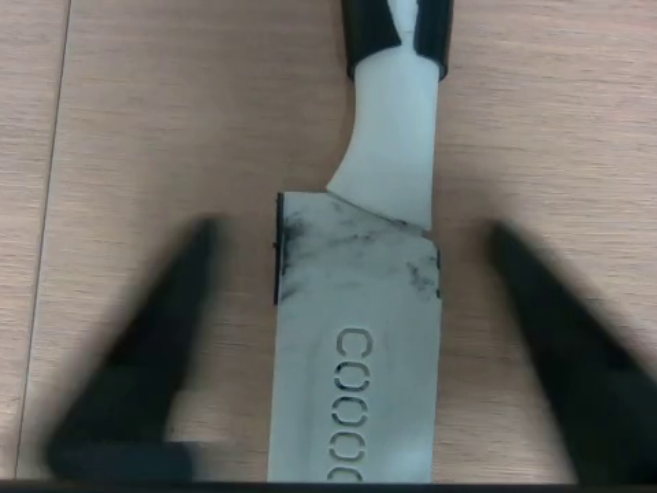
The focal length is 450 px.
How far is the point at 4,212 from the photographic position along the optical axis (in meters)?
0.14

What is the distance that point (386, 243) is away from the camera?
0.403 ft

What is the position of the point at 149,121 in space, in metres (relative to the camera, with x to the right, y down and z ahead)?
(-0.059, -0.041, 0.146)

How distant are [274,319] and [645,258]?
0.12 m

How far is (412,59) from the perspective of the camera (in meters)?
0.13

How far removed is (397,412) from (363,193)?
60 millimetres

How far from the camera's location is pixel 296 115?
5.79 inches

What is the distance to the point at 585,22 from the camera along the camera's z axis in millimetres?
151

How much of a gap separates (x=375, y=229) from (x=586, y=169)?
0.08 meters

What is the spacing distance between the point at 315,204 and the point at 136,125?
0.07 meters

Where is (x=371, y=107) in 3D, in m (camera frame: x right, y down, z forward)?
(0.012, -0.039, 0.127)

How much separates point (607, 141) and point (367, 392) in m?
0.11

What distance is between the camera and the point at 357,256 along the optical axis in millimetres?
122

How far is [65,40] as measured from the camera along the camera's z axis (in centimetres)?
15.0

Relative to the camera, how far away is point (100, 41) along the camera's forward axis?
0.15m

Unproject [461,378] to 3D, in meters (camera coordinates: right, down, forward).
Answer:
(0.040, 0.040, 0.136)

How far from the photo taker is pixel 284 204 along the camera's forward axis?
0.12 m
